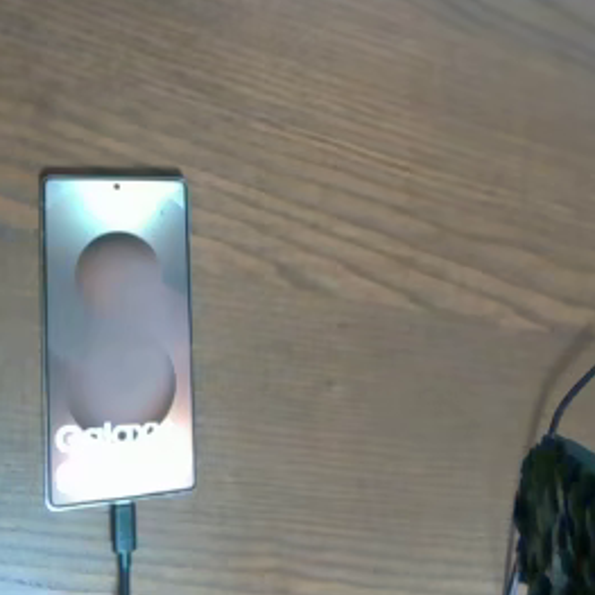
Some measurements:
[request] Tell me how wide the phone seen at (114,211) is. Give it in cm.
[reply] ~7.8 centimeters.
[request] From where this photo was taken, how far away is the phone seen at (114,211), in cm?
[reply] ~37.7 centimeters.
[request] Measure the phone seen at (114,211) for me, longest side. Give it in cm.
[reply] ~16.5 centimeters.
